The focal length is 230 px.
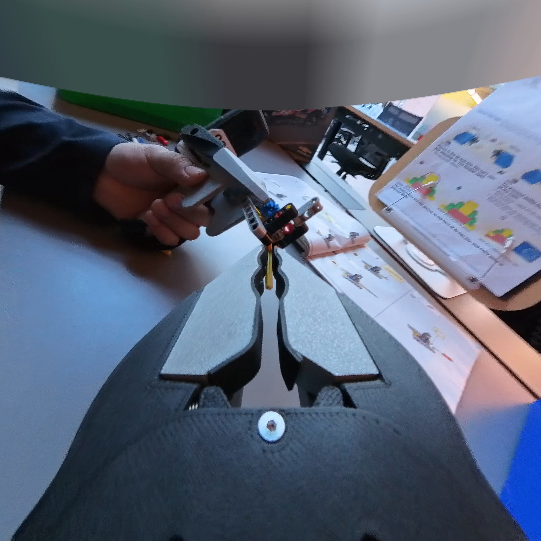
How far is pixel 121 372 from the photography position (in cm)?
6.4

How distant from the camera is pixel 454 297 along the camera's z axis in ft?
1.594

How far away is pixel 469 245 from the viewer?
402 millimetres

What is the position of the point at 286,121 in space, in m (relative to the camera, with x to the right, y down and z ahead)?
(0.050, -0.455, 0.694)

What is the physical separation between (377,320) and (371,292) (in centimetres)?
5.3

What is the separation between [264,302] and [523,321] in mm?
1648

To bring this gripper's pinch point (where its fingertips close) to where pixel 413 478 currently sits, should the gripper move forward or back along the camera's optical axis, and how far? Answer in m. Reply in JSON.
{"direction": "back", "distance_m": 0.110}

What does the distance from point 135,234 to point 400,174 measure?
505mm

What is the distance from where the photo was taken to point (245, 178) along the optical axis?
0.546 feet

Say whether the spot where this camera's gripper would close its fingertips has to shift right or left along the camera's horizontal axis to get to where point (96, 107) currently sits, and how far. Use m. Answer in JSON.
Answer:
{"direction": "left", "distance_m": 0.320}

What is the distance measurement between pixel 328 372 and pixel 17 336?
215 mm

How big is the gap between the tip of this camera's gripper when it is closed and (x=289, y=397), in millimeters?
139

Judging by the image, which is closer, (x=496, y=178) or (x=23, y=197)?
(x=23, y=197)

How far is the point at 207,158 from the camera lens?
0.194 m

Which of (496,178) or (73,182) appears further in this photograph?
(496,178)

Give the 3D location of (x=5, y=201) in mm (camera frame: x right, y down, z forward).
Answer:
(-262, -68, 225)

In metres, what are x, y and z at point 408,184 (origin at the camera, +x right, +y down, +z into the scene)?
(0.284, -0.175, 0.465)

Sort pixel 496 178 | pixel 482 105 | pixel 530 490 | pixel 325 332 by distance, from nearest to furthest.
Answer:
pixel 325 332 < pixel 530 490 < pixel 496 178 < pixel 482 105

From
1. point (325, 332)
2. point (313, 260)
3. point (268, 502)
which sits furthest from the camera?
point (313, 260)

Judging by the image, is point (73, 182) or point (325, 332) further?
point (73, 182)

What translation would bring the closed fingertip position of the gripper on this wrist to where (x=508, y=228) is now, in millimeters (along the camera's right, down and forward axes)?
(402, -58, 231)

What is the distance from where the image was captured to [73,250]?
0.218 m

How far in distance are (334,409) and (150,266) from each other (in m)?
0.237

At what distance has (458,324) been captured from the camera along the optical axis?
1.367 feet

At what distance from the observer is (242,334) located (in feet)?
0.251

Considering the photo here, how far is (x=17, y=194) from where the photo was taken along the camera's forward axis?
236 millimetres

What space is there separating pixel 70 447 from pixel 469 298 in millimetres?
677
